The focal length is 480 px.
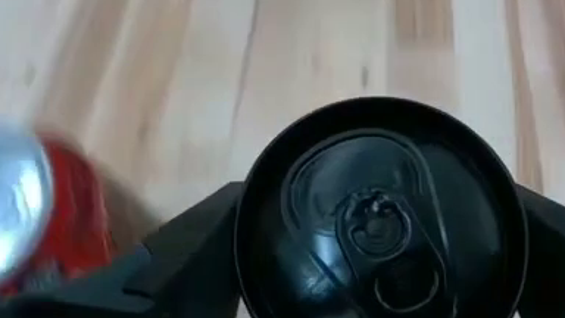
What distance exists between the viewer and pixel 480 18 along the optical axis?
0.973 feet

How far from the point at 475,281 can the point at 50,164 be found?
12.8 centimetres

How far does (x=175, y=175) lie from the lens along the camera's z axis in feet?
0.916

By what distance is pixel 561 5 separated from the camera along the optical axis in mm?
293

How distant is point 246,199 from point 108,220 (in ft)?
0.294

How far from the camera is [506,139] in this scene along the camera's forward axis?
26.3 cm

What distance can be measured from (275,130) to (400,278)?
0.658 ft

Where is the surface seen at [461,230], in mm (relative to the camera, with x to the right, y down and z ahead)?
(34, 14, 89)

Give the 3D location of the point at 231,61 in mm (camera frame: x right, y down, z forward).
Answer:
(-32, -63, 306)

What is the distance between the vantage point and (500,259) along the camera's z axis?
0.088 meters

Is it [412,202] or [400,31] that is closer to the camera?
[412,202]

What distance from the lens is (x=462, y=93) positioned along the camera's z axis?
0.908ft

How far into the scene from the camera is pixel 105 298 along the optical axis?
62 mm

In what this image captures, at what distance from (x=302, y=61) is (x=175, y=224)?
0.750 ft

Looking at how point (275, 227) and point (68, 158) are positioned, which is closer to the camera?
point (275, 227)

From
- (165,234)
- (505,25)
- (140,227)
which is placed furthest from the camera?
(505,25)

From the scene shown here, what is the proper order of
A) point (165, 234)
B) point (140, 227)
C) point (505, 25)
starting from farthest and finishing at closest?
point (505, 25), point (140, 227), point (165, 234)

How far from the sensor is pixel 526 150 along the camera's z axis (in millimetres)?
258

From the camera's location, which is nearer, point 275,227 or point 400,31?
point 275,227

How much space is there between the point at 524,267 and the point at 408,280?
22 millimetres

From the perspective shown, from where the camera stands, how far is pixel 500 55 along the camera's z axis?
28.4 cm

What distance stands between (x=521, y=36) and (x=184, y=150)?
8.76 inches

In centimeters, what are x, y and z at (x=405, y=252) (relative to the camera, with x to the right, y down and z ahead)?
(2.3, 1.7, 8.8)
